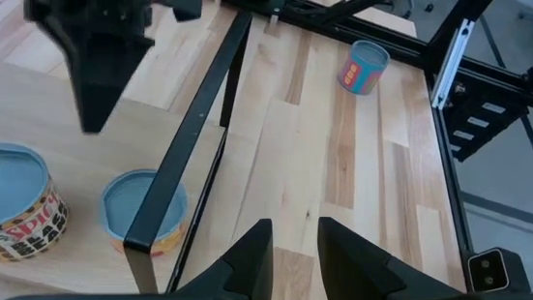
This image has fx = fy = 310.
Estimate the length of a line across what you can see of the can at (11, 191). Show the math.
True span ≈ 8.2 cm
Endpoints: (11, 144), (11, 261)
Span in pixels = 261 − 144 = 117 px
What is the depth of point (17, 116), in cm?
29.4
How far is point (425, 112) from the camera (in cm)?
53.3
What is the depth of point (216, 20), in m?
0.538
